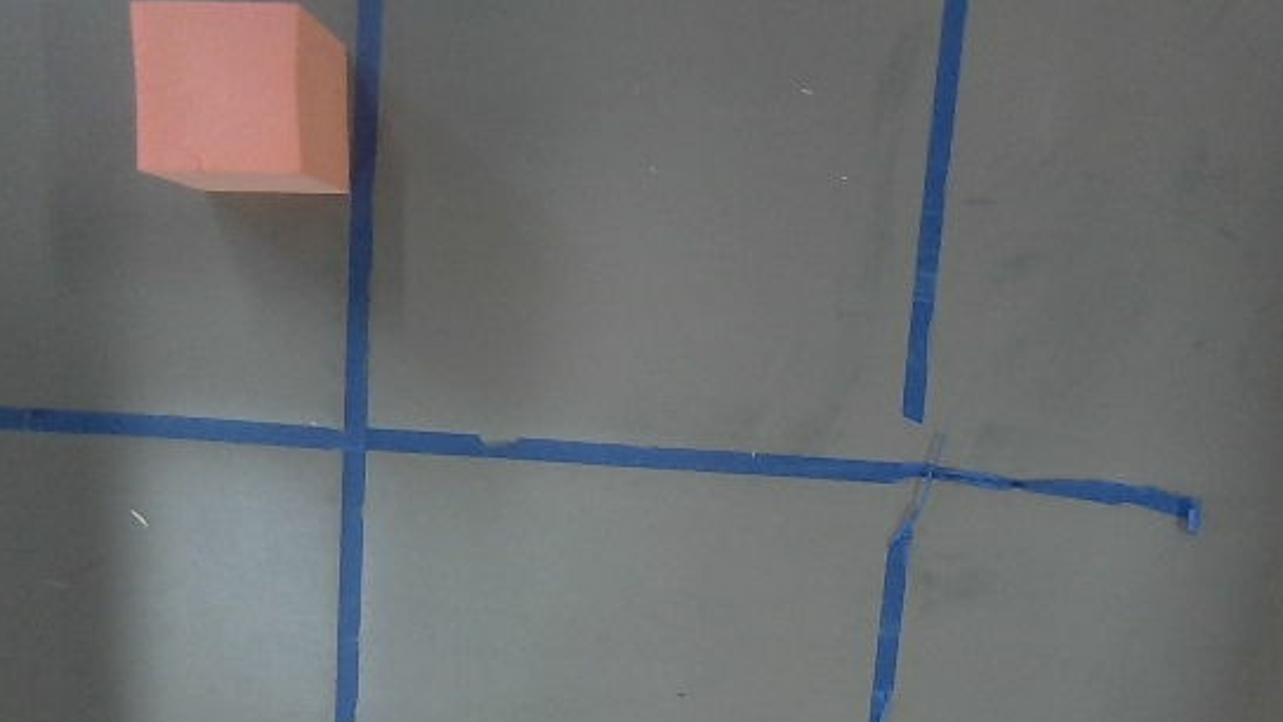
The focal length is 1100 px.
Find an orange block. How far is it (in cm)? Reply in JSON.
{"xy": [239, 95], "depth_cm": 40.1}
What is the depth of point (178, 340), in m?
0.472
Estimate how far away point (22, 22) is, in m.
0.451
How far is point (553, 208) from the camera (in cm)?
46.8
